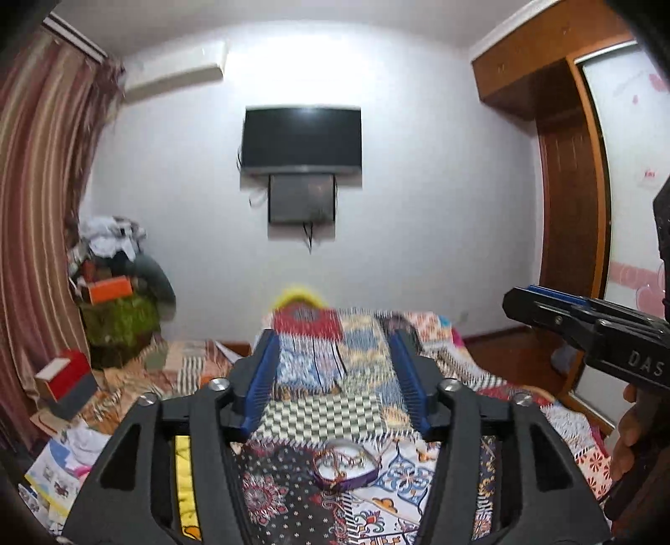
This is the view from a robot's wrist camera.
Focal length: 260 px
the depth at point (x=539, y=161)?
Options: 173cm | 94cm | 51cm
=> 173cm
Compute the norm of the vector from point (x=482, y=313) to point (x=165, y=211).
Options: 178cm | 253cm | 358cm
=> 253cm
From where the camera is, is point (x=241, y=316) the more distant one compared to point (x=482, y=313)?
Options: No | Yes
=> No
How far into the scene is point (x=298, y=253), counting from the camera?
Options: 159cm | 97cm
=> 159cm
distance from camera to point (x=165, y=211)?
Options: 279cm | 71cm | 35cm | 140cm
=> 140cm
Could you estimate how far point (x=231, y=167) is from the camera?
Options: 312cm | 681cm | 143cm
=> 143cm
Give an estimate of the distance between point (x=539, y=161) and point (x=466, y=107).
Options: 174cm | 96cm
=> 96cm
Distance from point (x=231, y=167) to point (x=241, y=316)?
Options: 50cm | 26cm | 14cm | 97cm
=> 97cm
